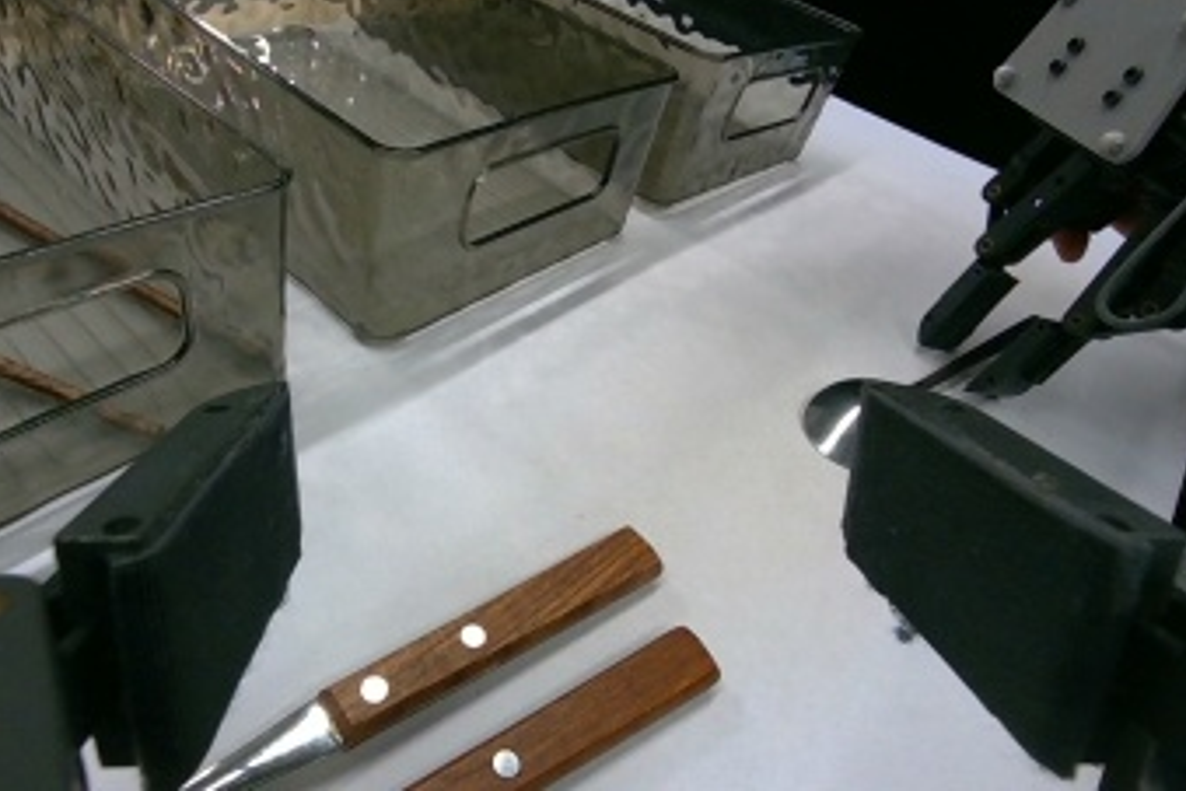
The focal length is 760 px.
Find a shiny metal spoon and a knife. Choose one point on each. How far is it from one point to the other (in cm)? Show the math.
Shiny metal spoon: at (830, 414), depth ≈ 28.3 cm
Knife: at (526, 614), depth ≈ 18.9 cm
Difference across the image ≈ 12.4 cm
Depth difference = 28.3 - 18.9 = 9.4 cm
Distance = √(difference across the image² + depth difference²) = √(12.4² + 9.4²) = 15.6 cm
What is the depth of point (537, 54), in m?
0.352
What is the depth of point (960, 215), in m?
0.439
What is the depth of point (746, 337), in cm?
31.2
